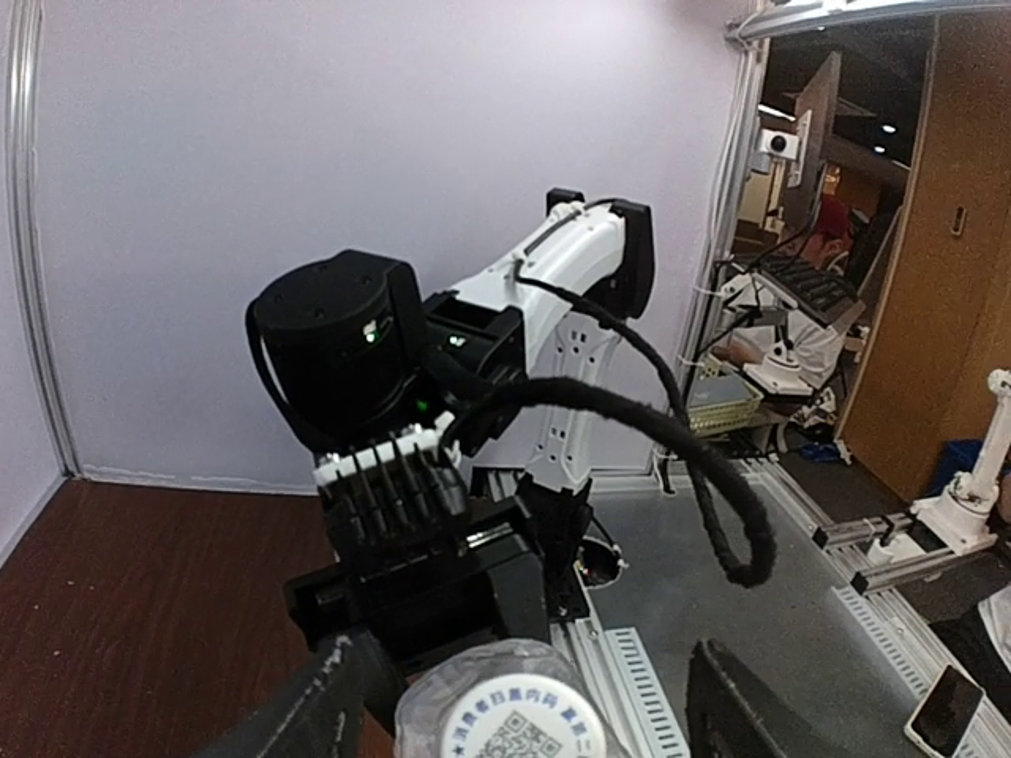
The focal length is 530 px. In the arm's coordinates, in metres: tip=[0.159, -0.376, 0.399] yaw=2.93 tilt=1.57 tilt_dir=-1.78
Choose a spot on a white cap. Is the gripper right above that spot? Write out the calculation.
White cap: pixel (517, 714)
Going straight down, the gripper lands: below the image
Gap right in the image ~ -0.001 m
Gap up in the image ~ -0.013 m (measured in the arm's xy plane; from this camera angle, the point appears above the landing spot)
Image right, in the arm's axes = (cos(yaw), sin(yaw)) = (cos(2.93), sin(2.93)) = (-0.978, 0.210)
Image up, in the arm's axes = (-sin(yaw), cos(yaw)) = (-0.210, -0.978)
Move = gap right * image right + gap up * image up = -0.001 * (-0.978, 0.210) + (-0.013) * (-0.210, -0.978) = (0.004, 0.013) m
New position = tip + move = (0.159, -0.376) + (0.004, 0.013) = (0.163, -0.363) m
Distance to move = sqrt(0.004**2 + 0.013**2) = 0.014 m
Lined up (within 0.02 m)? 0.014 < 0.02, so yes
